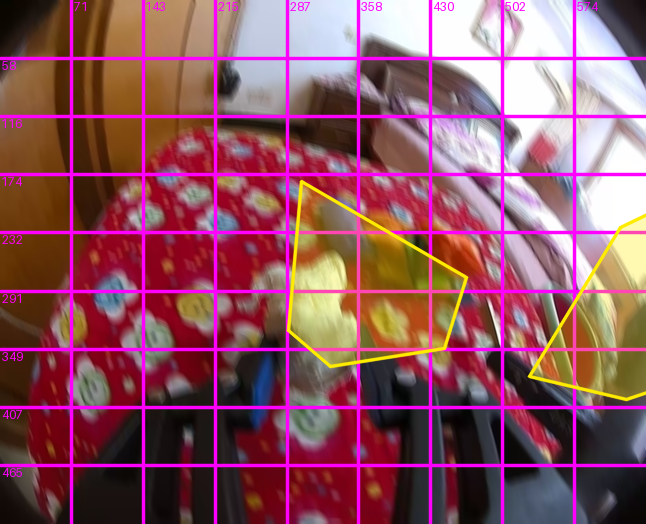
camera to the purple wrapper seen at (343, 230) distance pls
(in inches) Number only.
8.5
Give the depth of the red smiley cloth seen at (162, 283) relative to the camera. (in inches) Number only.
6.2
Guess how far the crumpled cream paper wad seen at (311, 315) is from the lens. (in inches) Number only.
3.6
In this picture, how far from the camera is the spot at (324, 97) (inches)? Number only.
50.7
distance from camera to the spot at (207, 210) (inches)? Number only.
8.6
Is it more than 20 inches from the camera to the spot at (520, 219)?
yep
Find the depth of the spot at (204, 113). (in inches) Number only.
34.8
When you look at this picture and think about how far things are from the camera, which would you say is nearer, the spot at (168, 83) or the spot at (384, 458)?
spot at (384, 458)
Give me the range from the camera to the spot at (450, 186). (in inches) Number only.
36.8
